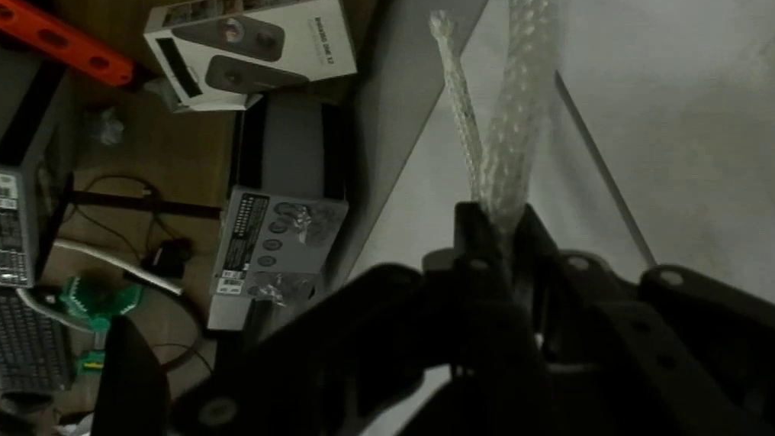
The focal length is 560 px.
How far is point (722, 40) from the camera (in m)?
0.244
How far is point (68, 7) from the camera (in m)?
0.675
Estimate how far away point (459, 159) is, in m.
0.478
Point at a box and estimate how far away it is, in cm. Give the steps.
Location: (245, 43)
Edge pixels: (161, 65), (347, 29)
Size in pixels = √((347 − 161)² + (65 − 29)²) = 189 px
Physical size ≈ 22.9 cm
Depth = focal length × physical size / size in pixels = 560 × 22.9 / 189 = 67.9 cm
